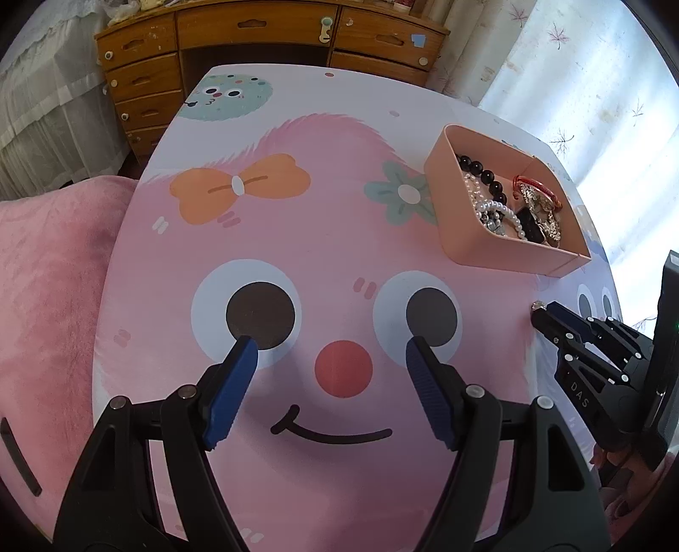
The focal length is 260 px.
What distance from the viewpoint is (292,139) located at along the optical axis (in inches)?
8.48

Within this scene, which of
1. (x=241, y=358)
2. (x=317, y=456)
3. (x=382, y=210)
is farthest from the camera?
(x=382, y=210)

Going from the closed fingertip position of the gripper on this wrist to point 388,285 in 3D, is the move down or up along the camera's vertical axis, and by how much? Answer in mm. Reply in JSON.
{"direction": "up", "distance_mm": 22}

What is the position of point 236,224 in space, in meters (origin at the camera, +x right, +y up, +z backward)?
(-0.067, 0.028, -0.170)

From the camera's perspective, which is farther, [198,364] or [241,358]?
[198,364]

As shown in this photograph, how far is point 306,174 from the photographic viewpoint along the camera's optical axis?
0.653ft

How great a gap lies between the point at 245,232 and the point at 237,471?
6.03 inches

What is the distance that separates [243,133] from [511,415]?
26.8cm

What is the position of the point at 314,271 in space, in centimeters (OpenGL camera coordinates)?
(-1.2, -0.4, -16.6)

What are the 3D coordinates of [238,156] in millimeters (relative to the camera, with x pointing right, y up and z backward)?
(-80, 93, -197)

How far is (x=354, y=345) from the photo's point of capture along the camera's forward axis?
151 mm

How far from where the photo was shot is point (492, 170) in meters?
0.246

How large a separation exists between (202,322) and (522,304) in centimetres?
25.1

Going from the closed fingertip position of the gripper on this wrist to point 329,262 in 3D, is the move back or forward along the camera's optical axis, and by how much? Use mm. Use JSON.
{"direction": "forward", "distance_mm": 40}

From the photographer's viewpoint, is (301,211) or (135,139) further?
(135,139)

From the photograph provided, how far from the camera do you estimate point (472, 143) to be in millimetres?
218

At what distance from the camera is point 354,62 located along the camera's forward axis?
2.105 ft

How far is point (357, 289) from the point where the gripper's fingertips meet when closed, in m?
0.043

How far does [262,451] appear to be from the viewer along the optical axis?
0.378ft

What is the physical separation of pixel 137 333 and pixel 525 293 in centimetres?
30.8

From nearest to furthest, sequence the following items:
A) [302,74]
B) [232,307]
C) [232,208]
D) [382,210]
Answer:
1. [232,307]
2. [232,208]
3. [382,210]
4. [302,74]

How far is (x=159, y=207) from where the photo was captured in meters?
0.165

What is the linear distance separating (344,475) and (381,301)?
11.4 centimetres

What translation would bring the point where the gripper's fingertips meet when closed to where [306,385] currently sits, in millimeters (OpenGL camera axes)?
(-15, -33, -6)

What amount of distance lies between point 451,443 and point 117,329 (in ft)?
0.623

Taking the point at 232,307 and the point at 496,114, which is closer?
the point at 232,307

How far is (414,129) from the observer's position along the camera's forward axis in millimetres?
258
